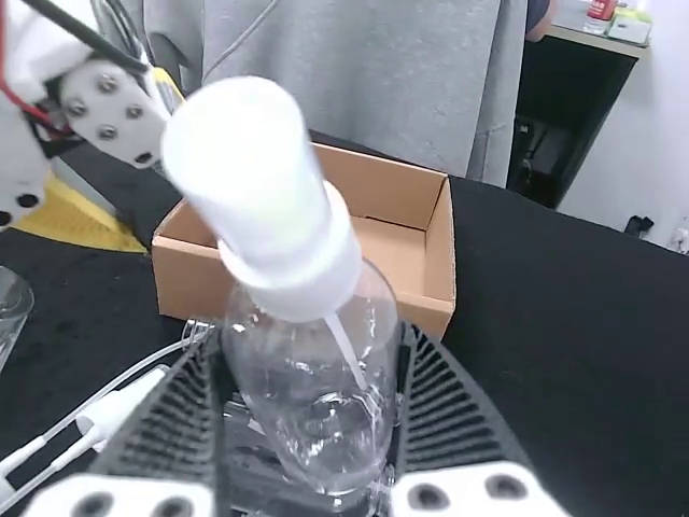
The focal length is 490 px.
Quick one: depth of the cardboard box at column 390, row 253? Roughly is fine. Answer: 35 cm
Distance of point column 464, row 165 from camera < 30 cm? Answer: No
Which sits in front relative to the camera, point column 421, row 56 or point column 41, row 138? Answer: Point column 41, row 138
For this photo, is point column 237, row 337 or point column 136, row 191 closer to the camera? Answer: Point column 237, row 337
